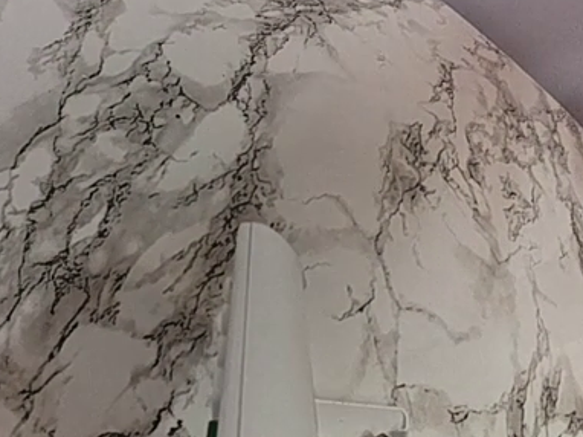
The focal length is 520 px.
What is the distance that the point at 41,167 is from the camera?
0.19m

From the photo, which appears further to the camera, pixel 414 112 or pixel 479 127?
pixel 479 127

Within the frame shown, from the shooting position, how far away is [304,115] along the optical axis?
0.29 meters

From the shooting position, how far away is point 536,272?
31.7cm

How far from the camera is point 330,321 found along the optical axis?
0.21 metres

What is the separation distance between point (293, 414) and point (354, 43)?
1.105 ft

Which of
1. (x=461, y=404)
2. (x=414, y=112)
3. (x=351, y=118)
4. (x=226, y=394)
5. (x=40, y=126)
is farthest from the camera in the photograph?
(x=414, y=112)

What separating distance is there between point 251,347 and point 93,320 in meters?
0.09

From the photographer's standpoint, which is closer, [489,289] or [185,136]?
[185,136]

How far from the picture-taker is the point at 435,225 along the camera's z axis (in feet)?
0.95

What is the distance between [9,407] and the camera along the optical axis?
135 millimetres

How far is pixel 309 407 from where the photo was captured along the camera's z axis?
93mm

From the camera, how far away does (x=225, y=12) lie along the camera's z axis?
31.6cm

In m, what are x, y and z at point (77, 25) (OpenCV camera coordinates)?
(-0.113, -0.104, 0.246)

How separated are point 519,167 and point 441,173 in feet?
0.38

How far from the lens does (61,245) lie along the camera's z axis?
0.18 metres

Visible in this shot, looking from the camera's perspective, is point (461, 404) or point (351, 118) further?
point (351, 118)

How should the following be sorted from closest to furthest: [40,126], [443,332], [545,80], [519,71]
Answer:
[40,126]
[443,332]
[519,71]
[545,80]

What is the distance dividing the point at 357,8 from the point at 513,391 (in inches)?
12.93

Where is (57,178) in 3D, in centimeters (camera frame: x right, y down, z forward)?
(-9.3, -1.7, 19.0)

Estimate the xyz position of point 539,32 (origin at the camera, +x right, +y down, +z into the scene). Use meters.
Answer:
(0.309, -0.230, 0.563)

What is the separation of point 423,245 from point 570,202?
0.23 m
